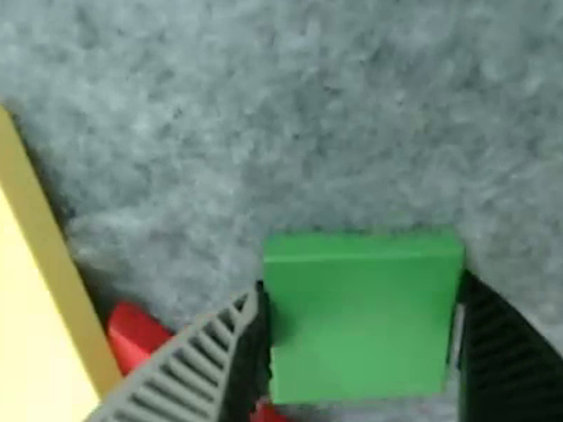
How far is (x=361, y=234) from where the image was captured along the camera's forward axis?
0.11 metres

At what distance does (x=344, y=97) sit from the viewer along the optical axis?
0.10 metres

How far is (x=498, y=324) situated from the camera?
0.340ft

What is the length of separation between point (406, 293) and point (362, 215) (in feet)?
0.05

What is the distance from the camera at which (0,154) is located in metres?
0.10

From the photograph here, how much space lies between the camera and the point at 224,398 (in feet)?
0.30

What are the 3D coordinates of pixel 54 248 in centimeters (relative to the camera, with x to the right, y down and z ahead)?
(-3.8, 0.6, 11.0)

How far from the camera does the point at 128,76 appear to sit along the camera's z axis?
0.322ft

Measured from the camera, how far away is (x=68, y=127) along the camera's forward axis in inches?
4.07

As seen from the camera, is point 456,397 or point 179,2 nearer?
point 179,2

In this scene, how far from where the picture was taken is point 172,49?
95 mm

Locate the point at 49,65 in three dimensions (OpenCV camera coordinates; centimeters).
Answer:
(-3.4, -2.1, 9.8)

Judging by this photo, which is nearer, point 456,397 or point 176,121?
point 176,121

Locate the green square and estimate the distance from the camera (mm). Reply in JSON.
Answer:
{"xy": [359, 314], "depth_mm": 115}

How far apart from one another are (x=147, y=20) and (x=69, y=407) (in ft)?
0.23

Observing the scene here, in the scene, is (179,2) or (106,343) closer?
(179,2)

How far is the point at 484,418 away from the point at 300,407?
5.5 centimetres

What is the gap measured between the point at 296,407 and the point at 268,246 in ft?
0.14
